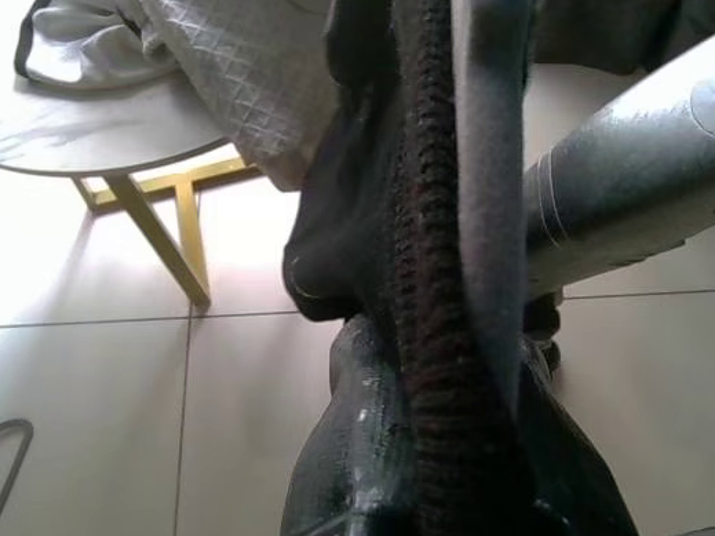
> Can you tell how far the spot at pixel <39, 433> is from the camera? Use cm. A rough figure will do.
83 centimeters.
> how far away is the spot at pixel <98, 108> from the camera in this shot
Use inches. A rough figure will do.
20 inches.
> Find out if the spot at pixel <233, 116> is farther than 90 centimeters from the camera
No.
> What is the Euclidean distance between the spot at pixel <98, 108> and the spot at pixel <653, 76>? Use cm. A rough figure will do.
45 centimeters.
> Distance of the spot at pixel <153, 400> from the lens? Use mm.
847 millimeters.
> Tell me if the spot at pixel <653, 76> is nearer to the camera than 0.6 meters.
Yes.
